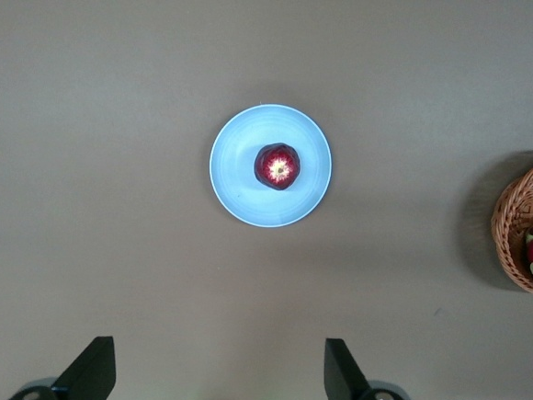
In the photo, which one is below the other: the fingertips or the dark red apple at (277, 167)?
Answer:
In the photo, the fingertips are below the dark red apple at (277, 167).
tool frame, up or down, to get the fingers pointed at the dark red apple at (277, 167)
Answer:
Shift up.
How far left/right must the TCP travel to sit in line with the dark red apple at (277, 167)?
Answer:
Maybe 61 millimeters right.
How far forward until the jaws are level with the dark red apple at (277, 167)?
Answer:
372 millimeters from the fingertips.
